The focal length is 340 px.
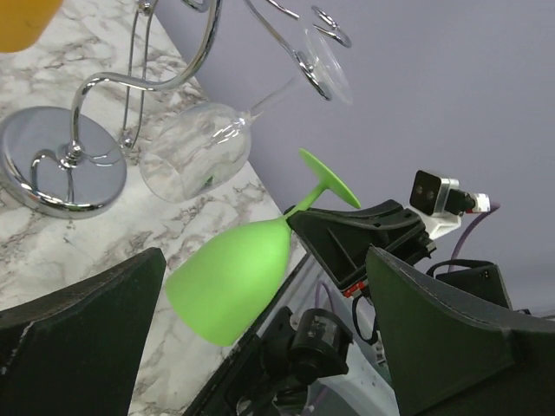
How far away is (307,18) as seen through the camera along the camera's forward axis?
1.948 ft

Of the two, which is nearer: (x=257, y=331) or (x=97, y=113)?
(x=97, y=113)

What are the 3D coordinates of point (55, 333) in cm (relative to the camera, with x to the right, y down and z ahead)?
(-5.2, 2.8, 7.7)

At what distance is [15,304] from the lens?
0.331m

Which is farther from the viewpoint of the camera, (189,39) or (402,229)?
(189,39)

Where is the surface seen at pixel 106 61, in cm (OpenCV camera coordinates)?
(-27.8, -24.2, 53.7)

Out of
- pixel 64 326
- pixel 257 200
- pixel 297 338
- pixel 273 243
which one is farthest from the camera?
pixel 257 200

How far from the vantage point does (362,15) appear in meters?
0.555

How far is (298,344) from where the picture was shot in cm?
44.3

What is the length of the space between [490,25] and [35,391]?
2.070 ft

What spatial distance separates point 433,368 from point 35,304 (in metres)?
0.103

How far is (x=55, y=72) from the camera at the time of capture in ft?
1.515

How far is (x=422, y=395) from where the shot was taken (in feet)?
0.302

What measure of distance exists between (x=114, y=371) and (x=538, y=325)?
112mm

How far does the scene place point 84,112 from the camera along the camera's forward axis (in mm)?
472

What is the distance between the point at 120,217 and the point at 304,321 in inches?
11.34

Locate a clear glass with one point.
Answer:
(195, 151)

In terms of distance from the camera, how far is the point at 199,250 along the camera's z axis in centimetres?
30.5
